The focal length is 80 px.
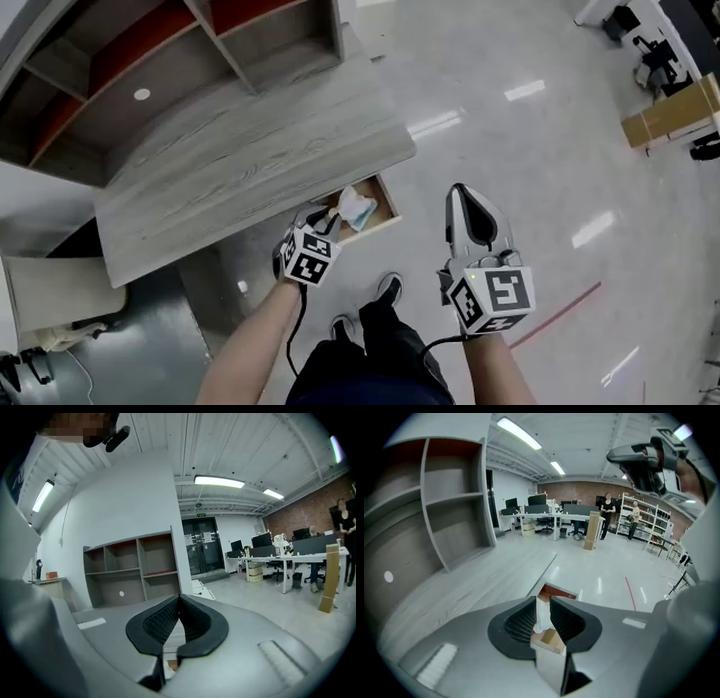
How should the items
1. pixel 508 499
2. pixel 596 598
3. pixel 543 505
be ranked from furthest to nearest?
pixel 508 499 > pixel 543 505 > pixel 596 598

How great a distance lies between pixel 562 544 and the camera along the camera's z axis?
2.246 m

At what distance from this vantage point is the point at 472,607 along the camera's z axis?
5.42 inches

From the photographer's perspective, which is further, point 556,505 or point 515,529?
point 515,529

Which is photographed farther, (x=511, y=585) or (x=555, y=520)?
(x=555, y=520)

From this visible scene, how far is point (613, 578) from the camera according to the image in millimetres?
1056

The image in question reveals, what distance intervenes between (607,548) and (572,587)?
1830 millimetres

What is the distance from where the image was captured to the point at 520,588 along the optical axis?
0.190 m

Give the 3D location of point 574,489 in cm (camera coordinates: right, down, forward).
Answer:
(182.4, -359.6, 370.3)

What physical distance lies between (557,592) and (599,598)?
934 mm

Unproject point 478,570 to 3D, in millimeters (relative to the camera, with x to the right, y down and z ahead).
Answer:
(-216, 52, 250)

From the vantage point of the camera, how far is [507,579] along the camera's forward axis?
0.214 meters

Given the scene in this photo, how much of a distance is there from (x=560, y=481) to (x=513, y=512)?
11.624ft

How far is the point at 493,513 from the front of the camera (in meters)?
2.899

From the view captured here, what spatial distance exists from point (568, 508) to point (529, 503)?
1211 mm

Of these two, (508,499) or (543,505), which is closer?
(543,505)

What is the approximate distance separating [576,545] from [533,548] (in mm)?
2052

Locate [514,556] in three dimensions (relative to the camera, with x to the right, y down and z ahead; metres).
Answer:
(-0.102, 0.006, 0.318)

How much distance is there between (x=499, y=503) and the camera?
289.8 centimetres

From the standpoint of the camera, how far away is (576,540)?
246.6 centimetres

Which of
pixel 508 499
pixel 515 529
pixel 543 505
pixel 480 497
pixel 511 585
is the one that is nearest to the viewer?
pixel 511 585

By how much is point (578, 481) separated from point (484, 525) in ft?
17.552

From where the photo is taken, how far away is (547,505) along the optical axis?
6.635 ft
